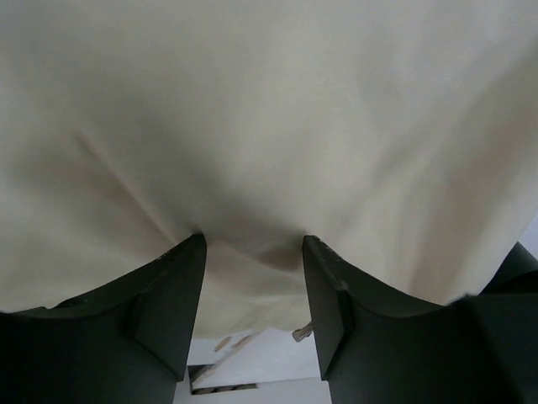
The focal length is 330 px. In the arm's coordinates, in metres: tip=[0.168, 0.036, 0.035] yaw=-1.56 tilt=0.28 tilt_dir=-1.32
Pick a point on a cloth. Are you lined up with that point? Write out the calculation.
Cloth: at (269, 126)
Spot straight below the gripper: (247, 227)
Gap right in the image ≈ 0.013 m
Gap up in the image ≈ 0.050 m
Image right, in the arm's axes = (cos(yaw), sin(yaw)) = (cos(-1.56), sin(-1.56)) = (0.011, -1.000)
Image up, in the arm's axes = (-sin(yaw), cos(yaw)) = (1.000, 0.011)
Move = gap right × image right + gap up × image up = 0.013 × (0.011, -1.000) + 0.050 × (1.000, 0.011) = (0.050, -0.012) m
New position = tip + move = (0.168, 0.036) + (0.050, -0.012) = (0.218, 0.024) m
Length of the move = √(0.050² + (-0.012)²) = 0.051 m
Lined up (within 0.02 m)? 0.051 ≥ 0.02, so no
